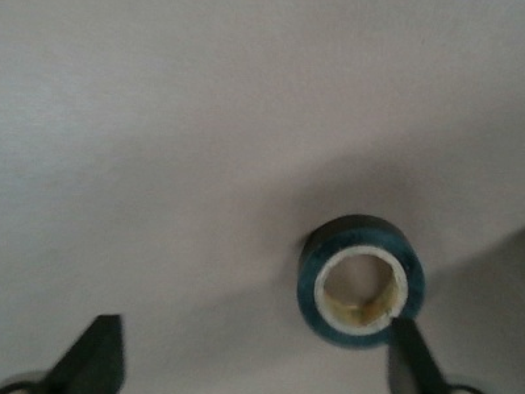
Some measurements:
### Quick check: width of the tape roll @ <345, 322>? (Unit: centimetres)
5.0cm

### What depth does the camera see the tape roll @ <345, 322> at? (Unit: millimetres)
207mm

